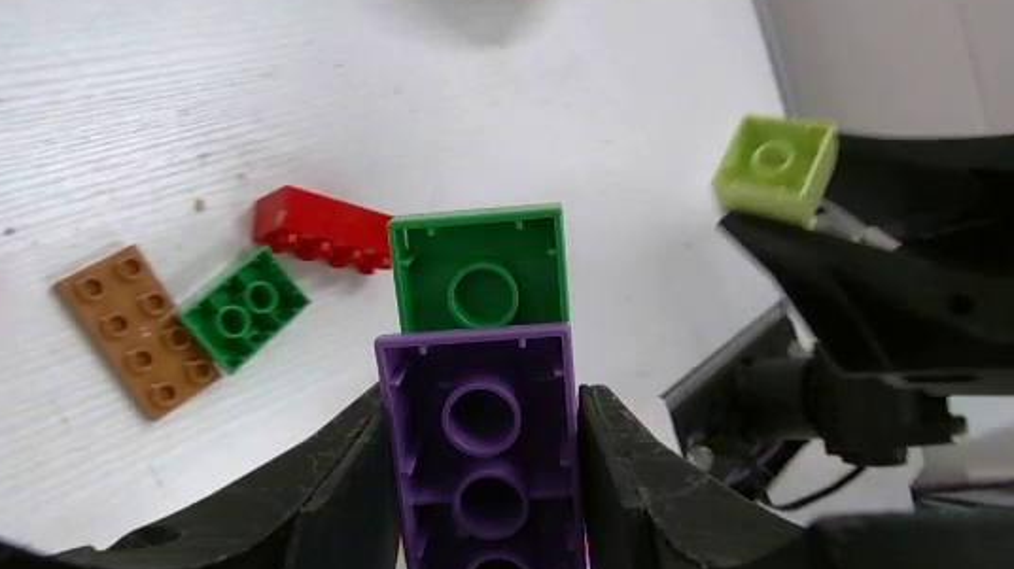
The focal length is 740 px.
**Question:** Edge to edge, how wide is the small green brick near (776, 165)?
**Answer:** 1.4 inches

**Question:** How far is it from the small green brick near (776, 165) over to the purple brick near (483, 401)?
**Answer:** 6.6 inches

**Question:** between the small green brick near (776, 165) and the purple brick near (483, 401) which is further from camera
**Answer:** The small green brick

